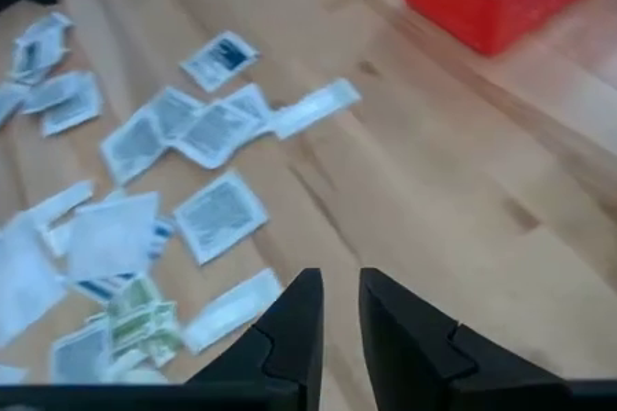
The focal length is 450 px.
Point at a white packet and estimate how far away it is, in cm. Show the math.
Pixel: (338, 95)
Edges: (275, 128), (353, 87)
Apparent span = sqrt((353 - 275)^2 + (128 - 87)^2) = 88 px
Physical span ≈ 5.9 cm
Distance from the camera = focal length * physical span / apparent span = 450 * 5.9 / 88 = 30.2 cm
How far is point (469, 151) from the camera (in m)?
0.255
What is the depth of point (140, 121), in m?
0.339
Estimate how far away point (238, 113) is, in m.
0.315
